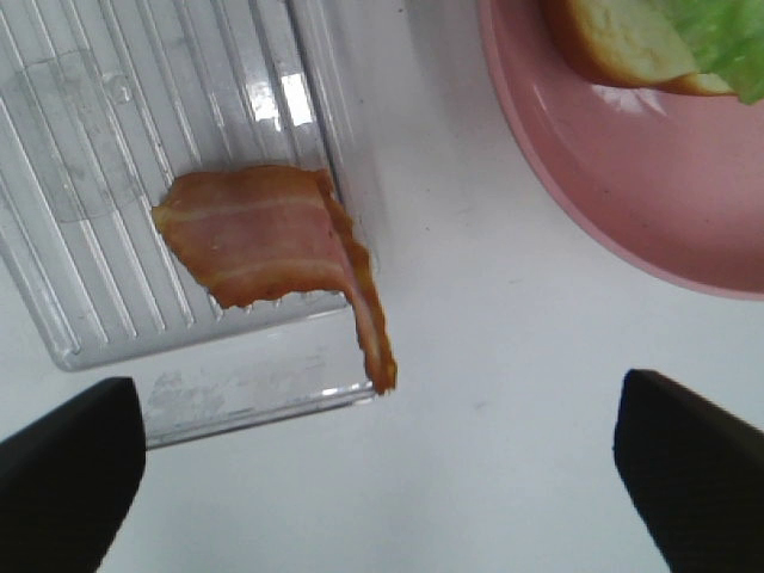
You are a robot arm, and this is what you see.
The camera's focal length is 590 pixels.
Which ways, and how much each, should the gripper shift so its fingertips land on the pink plate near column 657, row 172?
(A) left by 9.6 cm; up by 2.9 cm; forward by 9.7 cm
(B) right by 9.6 cm; up by 2.9 cm; forward by 9.7 cm
(C) right by 9.6 cm; down by 2.9 cm; forward by 9.7 cm
(D) left by 9.6 cm; down by 2.9 cm; forward by 9.7 cm
Answer:
(B) right by 9.6 cm; up by 2.9 cm; forward by 9.7 cm
Is 19 cm more than the distance from the fingertips to the lettuce?
(A) No
(B) Yes
Answer:
(B) Yes
Find the offset of the bacon from the fingertip point, expressed in the gripper frame.
(A) right by 3.9 cm; up by 1.0 cm; forward by 9.1 cm
(B) left by 3.9 cm; up by 1.0 cm; forward by 9.1 cm
Answer:
(B) left by 3.9 cm; up by 1.0 cm; forward by 9.1 cm
